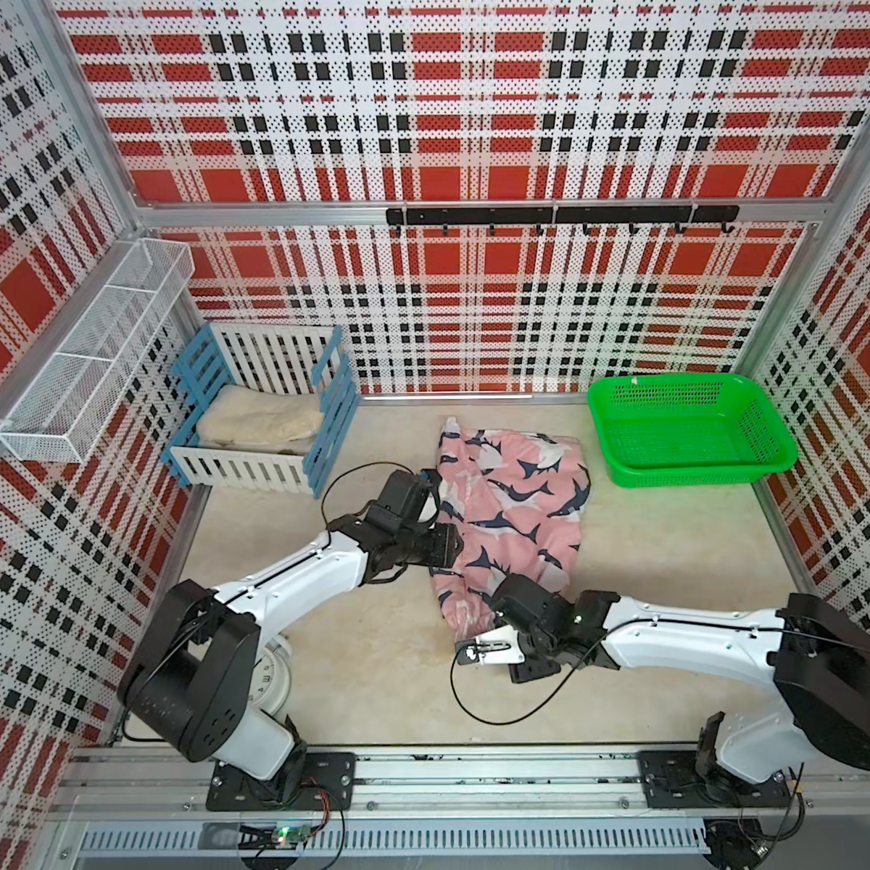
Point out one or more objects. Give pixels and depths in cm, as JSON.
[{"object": "aluminium base rail", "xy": [354, 808], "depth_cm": 73.9}, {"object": "white wire mesh shelf", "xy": [64, 407], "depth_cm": 70.5}, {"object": "green plastic basket", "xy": [683, 431], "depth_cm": 119.5}, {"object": "blue and white slatted crate", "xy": [262, 404], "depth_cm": 117.5}, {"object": "beige folded towel", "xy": [235, 415], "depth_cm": 114.0}]
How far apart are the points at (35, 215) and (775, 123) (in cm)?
108.9
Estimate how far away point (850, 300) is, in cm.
90.0
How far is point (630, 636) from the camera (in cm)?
55.9
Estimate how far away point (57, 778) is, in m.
0.748
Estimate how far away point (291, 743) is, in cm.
65.0
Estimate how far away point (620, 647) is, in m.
0.568
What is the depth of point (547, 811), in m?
0.732
